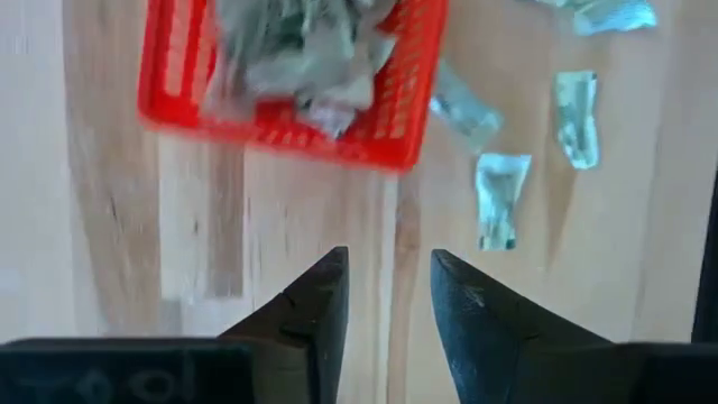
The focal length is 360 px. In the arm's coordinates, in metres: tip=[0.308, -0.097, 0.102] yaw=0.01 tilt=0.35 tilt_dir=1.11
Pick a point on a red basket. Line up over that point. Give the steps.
Red basket: at (379, 144)
Going straight down, the gripper lands at: (351, 231)
Error right in the picture ≈ 0.010 m
Error up in the picture ≈ 0.046 m
Picture right, in the arm's axes = (cos(yaw), sin(yaw)) = (cos(0.01), sin(0.01)) = (1.000, 0.010)
Picture up, in the arm's axes = (-sin(yaw), cos(yaw)) = (-0.010, 1.000)
Move = error right · picture right + error up · picture up = 0.010 · (1.000, 0.010) + 0.046 · (-0.010, 1.000) = (0.010, 0.046) m
Goal = tip + move = (0.308, -0.097) + (0.010, 0.046) = (0.318, -0.051) m
Length of the move = √(0.010² + 0.046²) = 0.047 m
Lined up before the move (within 0.02 m)? 0.047 ≥ 0.02, so no
